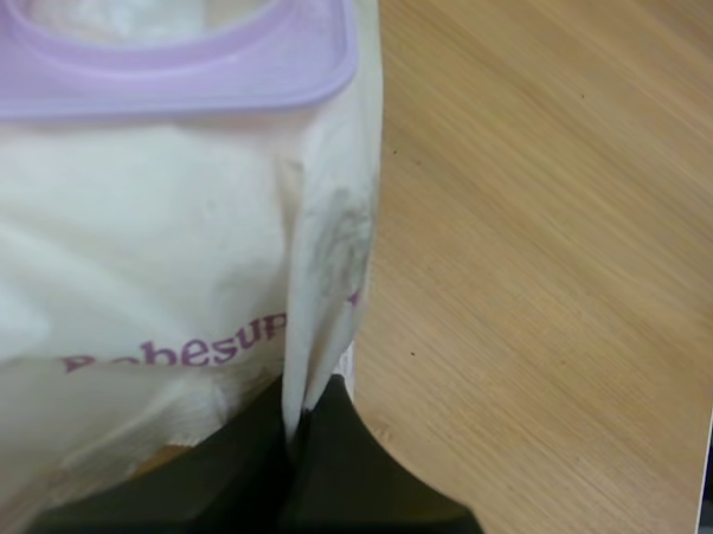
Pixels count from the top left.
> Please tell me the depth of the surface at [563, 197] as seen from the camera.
0.23 meters
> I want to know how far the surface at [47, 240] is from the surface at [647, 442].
0.22 meters
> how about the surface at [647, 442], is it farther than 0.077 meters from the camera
Yep
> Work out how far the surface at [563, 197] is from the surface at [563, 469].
0.13 meters
